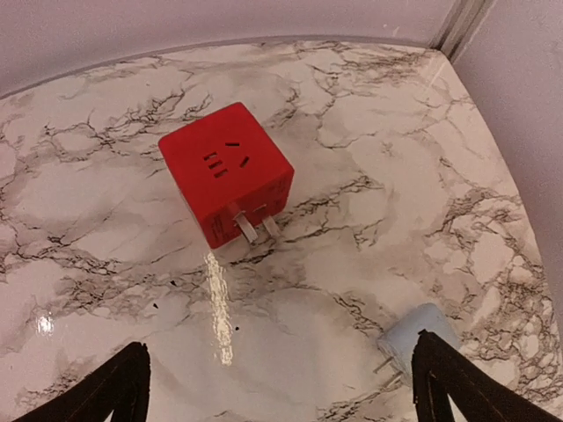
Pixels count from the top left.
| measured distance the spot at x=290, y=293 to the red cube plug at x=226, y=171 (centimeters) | 9.1 |
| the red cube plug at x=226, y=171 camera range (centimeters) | 16.0 |
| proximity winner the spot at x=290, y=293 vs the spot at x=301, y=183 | spot at x=290, y=293 |
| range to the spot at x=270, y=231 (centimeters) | 21.0 |
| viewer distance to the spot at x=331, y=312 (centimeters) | 19.2 |
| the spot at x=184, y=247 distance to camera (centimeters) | 20.2 |
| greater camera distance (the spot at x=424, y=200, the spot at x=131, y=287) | spot at x=424, y=200 |
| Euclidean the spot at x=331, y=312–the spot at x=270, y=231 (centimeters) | 6.9 |
